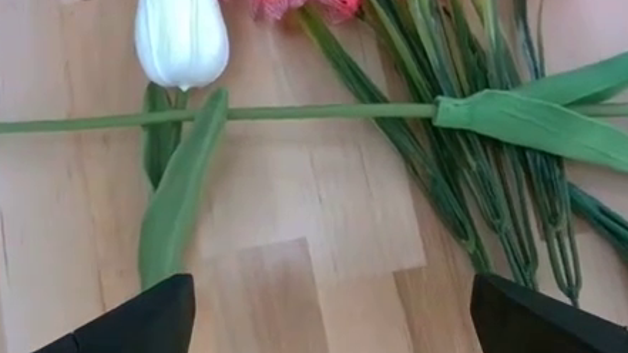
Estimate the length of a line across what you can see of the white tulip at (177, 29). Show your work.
Physical span ≈ 3.3 cm
Edges: (135, 29), (225, 29)
Span in the image = 225 - 135 = 90 px
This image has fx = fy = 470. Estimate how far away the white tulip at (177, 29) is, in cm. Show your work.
Distance from the camera = focal length × physical span / span in the image = 470 × 3.3 / 90 = 17.2 cm
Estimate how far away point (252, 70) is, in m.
0.197
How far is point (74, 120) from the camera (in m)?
0.195
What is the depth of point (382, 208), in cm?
18.9
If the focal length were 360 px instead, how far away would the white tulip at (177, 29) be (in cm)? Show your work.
Distance from the camera = focal length × physical span / span in the image = 360 × 3.3 / 90 = 13.2 cm
